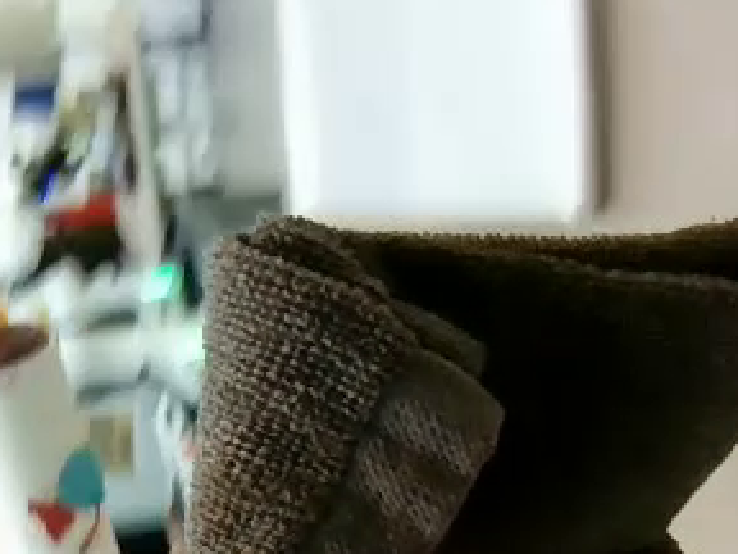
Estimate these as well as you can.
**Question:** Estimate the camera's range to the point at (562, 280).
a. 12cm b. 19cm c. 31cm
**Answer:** a.

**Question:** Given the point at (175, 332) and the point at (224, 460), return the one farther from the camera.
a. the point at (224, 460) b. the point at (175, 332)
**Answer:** b.

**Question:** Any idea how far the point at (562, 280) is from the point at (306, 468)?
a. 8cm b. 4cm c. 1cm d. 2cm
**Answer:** b.

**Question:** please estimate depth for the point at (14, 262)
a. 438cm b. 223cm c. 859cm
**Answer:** b.

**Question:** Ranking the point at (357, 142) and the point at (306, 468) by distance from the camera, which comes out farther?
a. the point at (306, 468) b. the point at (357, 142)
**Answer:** b.

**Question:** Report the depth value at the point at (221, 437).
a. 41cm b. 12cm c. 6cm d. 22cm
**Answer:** b.

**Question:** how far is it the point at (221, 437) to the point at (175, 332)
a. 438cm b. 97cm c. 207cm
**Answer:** c.

